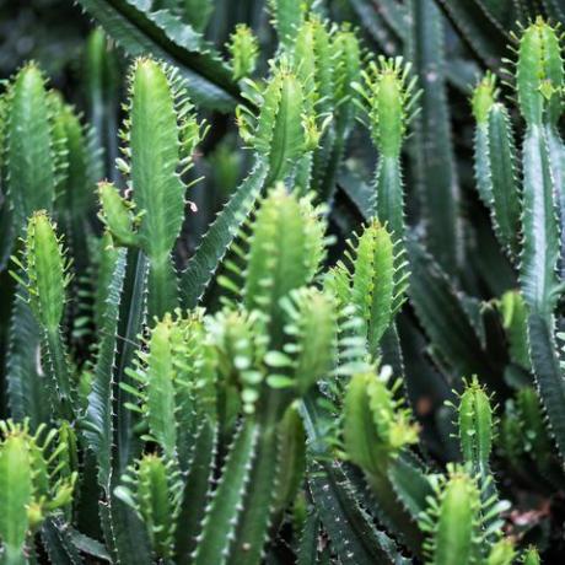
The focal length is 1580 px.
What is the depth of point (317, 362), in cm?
116.6
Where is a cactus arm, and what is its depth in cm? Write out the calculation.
Location: (156, 179)
Opposite edges: (149, 62), (163, 312)
Apparent size = √((163 - 149)² + (312 - 62)²) = 250 px
True size ≈ 22.1 cm
Depth = focal length × true size / apparent size = 1580 × 22.1 / 250 = 139.7 cm
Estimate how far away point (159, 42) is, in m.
1.629
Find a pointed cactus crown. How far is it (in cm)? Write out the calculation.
Location: (44, 270)
Opposite edges: (38, 211), (49, 329)
Apparent size = √((49 - 38)² + (329 - 211)²) = 119 px
True size ≈ 10.5 cm
Depth = focal length × true size / apparent size = 1580 × 10.5 / 119 = 139.4 cm
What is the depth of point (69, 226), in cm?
172.1
